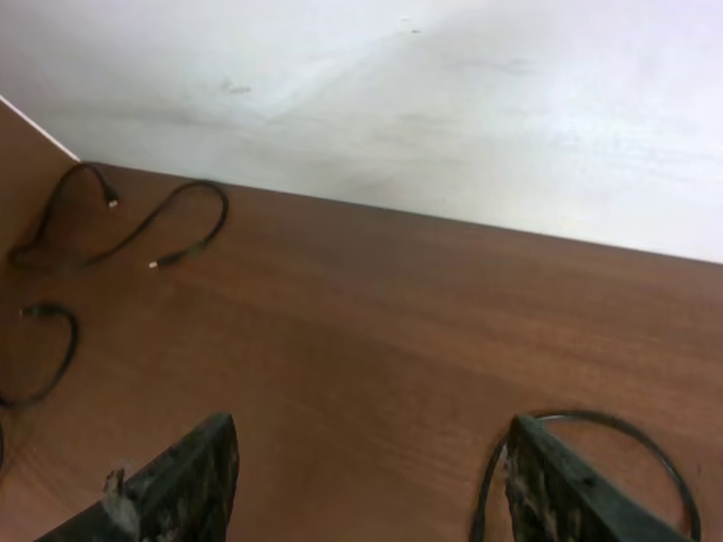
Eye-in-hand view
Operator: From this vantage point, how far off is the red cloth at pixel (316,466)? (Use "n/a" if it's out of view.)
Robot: n/a
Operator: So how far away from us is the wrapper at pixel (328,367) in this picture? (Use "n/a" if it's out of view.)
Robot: n/a
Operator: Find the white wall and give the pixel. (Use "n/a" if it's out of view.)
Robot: (496,104)
